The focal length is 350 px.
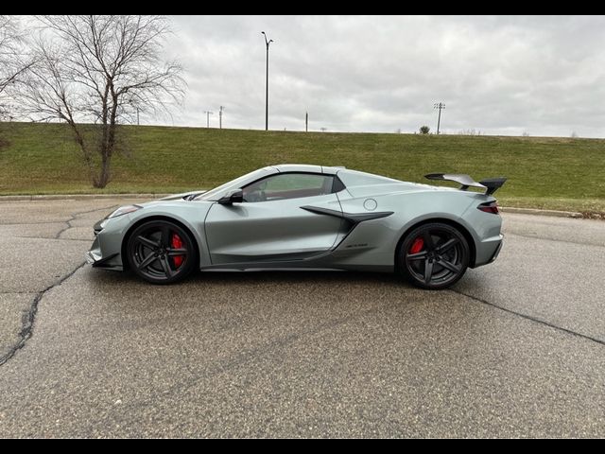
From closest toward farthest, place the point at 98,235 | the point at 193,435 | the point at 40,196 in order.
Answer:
the point at 193,435
the point at 98,235
the point at 40,196

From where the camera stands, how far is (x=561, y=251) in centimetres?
531

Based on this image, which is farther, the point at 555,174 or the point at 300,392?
the point at 555,174

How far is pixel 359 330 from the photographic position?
273 centimetres

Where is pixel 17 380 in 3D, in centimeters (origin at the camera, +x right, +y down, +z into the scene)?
(-169, 91, 206)

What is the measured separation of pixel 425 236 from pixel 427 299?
65 cm

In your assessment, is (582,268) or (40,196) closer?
(582,268)

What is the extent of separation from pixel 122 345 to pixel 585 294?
4.28 metres

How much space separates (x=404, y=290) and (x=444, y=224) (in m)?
0.81

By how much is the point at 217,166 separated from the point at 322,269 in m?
22.8

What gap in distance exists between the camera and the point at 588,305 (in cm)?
328

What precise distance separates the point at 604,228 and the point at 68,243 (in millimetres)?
10168

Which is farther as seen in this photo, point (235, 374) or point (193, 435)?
point (235, 374)

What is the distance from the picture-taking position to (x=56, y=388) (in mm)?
2004

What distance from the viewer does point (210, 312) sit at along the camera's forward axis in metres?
2.99

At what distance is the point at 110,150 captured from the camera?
14547 millimetres

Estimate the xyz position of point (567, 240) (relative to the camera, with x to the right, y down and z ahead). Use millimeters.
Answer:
(4627, 239, 6086)

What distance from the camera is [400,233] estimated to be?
140 inches

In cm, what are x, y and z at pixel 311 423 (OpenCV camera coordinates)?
(5, 101, 179)

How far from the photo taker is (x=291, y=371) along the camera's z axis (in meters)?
2.21

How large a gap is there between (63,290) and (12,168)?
89.8ft

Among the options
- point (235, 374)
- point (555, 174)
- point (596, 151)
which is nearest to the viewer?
point (235, 374)

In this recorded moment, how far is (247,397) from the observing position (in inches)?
77.6
